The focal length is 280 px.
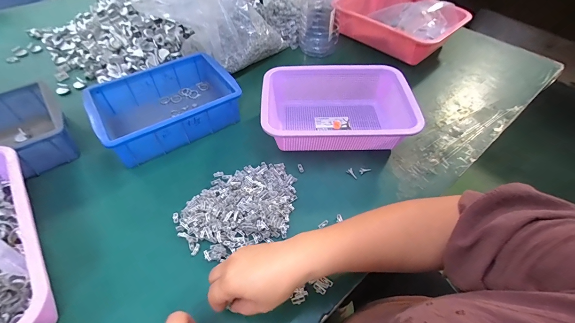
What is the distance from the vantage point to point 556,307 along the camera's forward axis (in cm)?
19.0

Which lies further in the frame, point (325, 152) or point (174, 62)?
point (174, 62)

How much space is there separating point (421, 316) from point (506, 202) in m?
0.141

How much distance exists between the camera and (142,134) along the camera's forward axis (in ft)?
1.484

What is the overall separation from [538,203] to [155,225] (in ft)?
1.527

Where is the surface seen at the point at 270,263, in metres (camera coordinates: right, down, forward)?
(-0.018, 0.106, 0.291)

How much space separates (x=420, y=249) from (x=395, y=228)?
0.033 meters

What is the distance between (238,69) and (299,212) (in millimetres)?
375

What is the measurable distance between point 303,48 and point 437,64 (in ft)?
1.073

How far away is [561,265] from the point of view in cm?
20.9

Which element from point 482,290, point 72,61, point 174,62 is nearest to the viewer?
point 482,290

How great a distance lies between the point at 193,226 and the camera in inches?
15.90

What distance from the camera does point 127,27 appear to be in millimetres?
671

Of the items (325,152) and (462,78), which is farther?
(462,78)

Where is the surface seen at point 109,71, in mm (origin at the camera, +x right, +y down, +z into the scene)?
(-400, -204, 629)

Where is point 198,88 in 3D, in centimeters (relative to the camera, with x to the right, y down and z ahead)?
(-19.5, -16.0, 61.4)

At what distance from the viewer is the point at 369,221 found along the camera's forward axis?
0.312m

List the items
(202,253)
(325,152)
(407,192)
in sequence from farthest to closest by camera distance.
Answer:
(325,152) > (407,192) > (202,253)

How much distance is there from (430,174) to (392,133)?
4.12 inches

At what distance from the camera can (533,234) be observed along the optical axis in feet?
0.785

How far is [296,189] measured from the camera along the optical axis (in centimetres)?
45.3

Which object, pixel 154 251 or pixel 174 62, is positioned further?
pixel 174 62

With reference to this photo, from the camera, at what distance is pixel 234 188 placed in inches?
16.97
